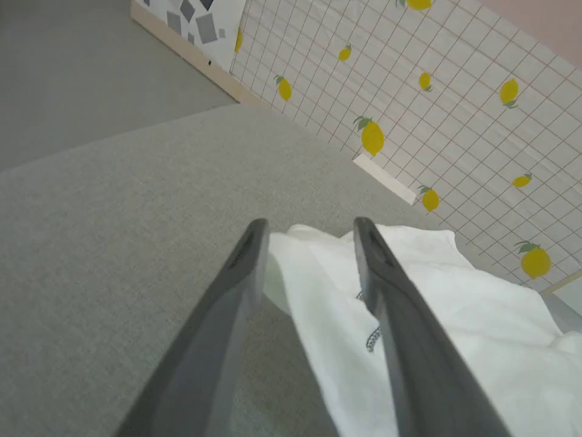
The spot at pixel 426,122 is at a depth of 81 centimeters.
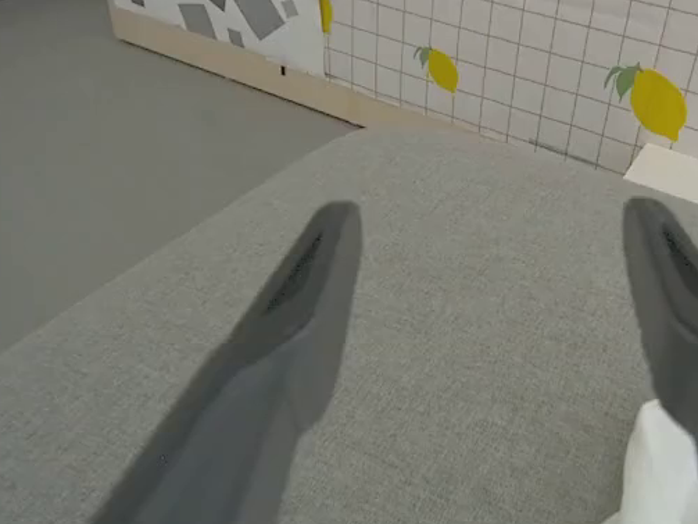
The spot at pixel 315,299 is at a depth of 10 centimeters.
